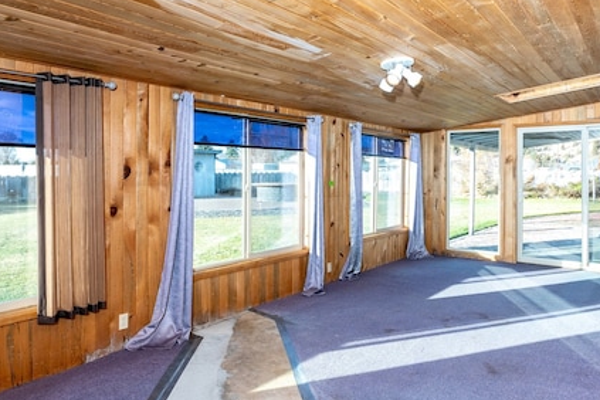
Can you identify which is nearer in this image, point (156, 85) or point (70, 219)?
point (70, 219)

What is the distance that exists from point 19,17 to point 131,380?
2.32 metres

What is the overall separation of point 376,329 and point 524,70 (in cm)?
268

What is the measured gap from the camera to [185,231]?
12.0 ft

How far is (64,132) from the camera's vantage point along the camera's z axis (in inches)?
114

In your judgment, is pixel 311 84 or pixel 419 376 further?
pixel 311 84

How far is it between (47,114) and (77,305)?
1357mm

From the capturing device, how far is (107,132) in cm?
325

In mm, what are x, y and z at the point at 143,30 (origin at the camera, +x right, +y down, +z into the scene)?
(-870, -949, 2312)

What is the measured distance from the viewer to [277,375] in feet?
9.69

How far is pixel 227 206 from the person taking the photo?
435cm

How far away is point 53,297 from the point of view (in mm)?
2888

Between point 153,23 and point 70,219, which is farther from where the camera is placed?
point 70,219

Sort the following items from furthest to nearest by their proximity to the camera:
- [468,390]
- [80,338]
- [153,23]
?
1. [80,338]
2. [468,390]
3. [153,23]

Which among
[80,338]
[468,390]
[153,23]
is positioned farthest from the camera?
[80,338]

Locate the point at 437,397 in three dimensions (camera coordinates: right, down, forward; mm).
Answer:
(859, 1230, 2599)

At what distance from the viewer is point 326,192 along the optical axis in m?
5.35

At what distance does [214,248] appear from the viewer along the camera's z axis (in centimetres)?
426

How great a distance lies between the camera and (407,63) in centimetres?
304

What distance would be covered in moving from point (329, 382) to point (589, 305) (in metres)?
3.17

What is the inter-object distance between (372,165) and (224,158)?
2906mm

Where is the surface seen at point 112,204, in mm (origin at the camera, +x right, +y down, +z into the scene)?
(-1477, 35, 3314)

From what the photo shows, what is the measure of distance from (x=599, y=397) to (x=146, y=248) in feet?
11.1
